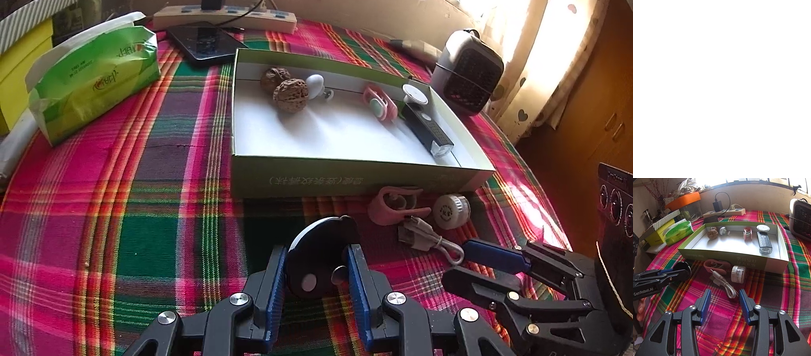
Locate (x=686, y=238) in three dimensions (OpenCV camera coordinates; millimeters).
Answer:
(-144, -119, 311)

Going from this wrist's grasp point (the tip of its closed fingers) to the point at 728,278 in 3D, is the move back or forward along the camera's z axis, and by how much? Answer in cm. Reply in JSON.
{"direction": "forward", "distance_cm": 1.9}

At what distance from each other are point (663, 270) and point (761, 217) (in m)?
0.43

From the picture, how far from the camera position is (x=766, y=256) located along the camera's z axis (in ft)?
0.52

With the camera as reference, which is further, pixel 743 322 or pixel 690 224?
pixel 690 224

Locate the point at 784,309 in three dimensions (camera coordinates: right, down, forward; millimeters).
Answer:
(92, 62, 88)

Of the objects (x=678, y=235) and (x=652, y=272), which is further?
(x=678, y=235)

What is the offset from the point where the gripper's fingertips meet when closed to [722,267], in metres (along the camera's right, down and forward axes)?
(-0.003, -0.040, 0.023)

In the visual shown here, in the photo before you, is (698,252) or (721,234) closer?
(698,252)

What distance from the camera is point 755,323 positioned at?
0.06m

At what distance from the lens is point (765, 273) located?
0.14 meters

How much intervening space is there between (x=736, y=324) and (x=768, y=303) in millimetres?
55

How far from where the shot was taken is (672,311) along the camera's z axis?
12.4cm

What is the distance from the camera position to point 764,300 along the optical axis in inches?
4.21

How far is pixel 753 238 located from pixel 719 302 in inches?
7.06

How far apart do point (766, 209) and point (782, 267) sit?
19.71 inches

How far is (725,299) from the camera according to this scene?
124 mm

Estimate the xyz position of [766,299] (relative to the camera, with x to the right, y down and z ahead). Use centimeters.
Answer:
(6.6, 4.8, 10.7)

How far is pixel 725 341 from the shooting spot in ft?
0.26

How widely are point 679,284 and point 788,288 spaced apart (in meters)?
0.21

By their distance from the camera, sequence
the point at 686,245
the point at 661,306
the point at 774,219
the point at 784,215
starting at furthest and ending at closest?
the point at 784,215 > the point at 774,219 > the point at 686,245 > the point at 661,306

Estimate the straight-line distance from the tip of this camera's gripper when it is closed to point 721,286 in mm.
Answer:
16

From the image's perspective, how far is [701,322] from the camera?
0.06 m

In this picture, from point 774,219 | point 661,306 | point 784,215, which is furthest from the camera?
point 784,215

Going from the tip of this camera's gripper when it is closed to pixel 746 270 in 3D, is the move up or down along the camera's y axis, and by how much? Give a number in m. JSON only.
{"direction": "up", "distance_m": 0.035}

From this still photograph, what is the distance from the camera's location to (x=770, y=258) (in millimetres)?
111
